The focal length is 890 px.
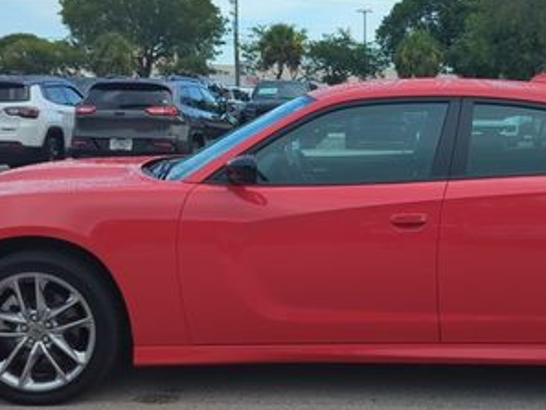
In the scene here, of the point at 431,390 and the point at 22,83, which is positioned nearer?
the point at 431,390

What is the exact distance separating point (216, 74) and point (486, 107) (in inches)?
2938

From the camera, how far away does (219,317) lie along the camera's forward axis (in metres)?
4.19

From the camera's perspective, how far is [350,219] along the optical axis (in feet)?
13.3

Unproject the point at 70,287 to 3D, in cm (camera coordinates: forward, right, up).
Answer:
(427, -93, -39)

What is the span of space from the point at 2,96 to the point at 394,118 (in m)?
10.3

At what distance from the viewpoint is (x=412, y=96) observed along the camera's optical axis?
4.31 metres

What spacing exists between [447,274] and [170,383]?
60.6 inches

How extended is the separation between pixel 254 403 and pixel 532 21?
1300 inches

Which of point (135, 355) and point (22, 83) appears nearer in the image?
point (135, 355)

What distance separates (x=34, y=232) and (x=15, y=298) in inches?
13.0

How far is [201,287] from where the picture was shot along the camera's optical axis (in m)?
4.17

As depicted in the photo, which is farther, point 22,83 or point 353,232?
point 22,83

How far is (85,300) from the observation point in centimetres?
426

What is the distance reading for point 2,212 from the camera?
4.31 m

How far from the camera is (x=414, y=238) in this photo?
13.2ft

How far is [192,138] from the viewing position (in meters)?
12.7

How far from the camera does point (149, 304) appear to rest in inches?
166

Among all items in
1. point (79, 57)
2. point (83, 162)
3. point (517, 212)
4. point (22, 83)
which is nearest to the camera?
point (517, 212)

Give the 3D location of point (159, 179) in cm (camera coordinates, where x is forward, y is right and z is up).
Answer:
(442, -55, 13)

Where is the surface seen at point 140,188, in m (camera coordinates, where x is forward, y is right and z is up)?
(4.33, -0.62, 0.08)

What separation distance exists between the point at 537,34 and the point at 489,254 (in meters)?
36.6

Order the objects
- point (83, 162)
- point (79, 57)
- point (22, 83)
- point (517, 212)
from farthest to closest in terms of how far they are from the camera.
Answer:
point (79, 57) > point (22, 83) > point (83, 162) > point (517, 212)
